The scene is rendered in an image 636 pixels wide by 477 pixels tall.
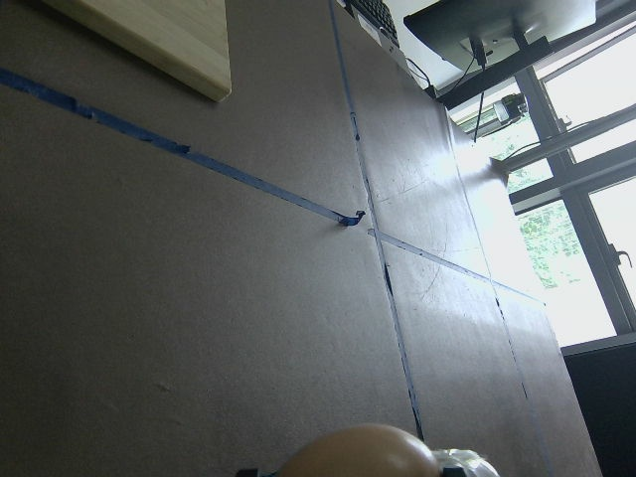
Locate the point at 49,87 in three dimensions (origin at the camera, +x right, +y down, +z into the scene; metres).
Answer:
(-0.154, -0.088, 0.264)

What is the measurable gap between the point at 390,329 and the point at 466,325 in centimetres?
23.5

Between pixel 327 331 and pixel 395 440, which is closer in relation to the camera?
pixel 395 440

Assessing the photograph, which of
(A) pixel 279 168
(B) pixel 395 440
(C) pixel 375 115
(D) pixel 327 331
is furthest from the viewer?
(C) pixel 375 115

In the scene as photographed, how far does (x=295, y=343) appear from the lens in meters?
0.357

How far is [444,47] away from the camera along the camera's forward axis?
96.1cm

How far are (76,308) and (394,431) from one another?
167 millimetres

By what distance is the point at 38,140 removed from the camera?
9.77 inches

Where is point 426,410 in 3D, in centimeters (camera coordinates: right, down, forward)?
(11.4, 17.9, 48.7)

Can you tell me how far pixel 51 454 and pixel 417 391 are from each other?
368 mm

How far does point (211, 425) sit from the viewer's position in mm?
272

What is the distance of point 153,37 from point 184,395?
0.244 meters

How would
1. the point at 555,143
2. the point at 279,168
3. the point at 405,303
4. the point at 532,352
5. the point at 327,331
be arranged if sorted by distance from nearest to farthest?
the point at 327,331
the point at 279,168
the point at 405,303
the point at 532,352
the point at 555,143

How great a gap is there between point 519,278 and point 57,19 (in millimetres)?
1013

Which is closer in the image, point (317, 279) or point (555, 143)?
point (317, 279)

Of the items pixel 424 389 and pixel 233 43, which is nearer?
pixel 233 43

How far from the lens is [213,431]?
0.271m

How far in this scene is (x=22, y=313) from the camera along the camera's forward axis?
21.3 cm

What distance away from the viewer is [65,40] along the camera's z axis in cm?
28.5

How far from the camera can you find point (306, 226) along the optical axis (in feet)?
1.402

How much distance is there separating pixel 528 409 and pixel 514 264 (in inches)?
15.02

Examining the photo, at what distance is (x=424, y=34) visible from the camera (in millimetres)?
908

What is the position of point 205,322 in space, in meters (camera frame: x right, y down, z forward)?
(-0.072, 0.052, 0.295)
